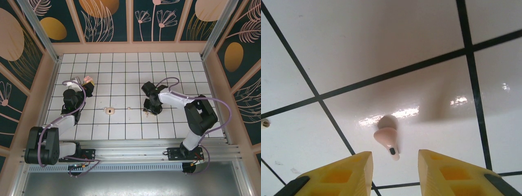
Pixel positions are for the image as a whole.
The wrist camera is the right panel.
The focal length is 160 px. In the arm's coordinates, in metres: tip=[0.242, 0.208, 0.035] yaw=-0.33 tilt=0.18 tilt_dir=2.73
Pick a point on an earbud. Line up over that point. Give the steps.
Earbud: at (387, 140)
Going straight down, the gripper lands at: (400, 133)
Gap right in the image ≈ -0.008 m
Gap up in the image ≈ -0.002 m
Image right, in the arm's axes = (cos(yaw), sin(yaw)) = (cos(-0.33), sin(-0.33)) = (0.946, -0.324)
Image up, in the arm's axes = (-sin(yaw), cos(yaw)) = (0.324, 0.946)
Move = gap right * image right + gap up * image up = -0.008 * (0.946, -0.324) + (-0.002) * (0.324, 0.946) = (-0.008, 0.001) m
New position = tip + move = (0.242, 0.208) + (-0.008, 0.001) = (0.234, 0.209) m
Distance to move = sqrt((-0.008)^2 + 0.001^2) = 0.008 m
Lined up before the move (within 0.02 m)? 0.008 < 0.02, so yes
